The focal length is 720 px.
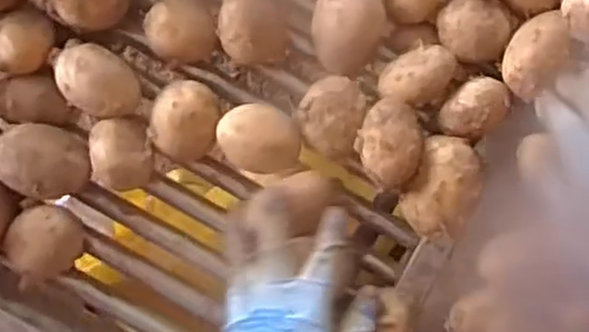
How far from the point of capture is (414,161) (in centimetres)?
52.7

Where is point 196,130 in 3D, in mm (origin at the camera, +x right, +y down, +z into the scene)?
(-71, -27, 560)

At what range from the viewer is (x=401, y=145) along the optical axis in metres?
0.52

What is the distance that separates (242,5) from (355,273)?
22.6cm

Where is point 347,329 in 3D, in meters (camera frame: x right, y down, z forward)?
(0.038, 0.114, 0.515)

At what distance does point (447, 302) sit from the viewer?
1.887ft

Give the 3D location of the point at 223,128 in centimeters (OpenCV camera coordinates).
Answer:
(-5.1, -2.8, 55.2)

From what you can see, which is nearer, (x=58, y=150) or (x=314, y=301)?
(x=314, y=301)

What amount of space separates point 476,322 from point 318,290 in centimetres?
14.2

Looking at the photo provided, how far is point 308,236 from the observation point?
53.5 centimetres

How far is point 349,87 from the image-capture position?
550mm

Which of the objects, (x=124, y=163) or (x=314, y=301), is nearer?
(x=314, y=301)

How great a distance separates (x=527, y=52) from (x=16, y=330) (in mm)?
413

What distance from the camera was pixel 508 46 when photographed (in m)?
0.55

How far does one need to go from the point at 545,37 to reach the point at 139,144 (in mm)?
319

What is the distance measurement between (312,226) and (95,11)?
0.735 feet

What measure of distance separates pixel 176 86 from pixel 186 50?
0.03m

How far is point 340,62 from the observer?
548mm

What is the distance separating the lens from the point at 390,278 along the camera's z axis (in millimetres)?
585

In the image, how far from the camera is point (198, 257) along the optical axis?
587 millimetres
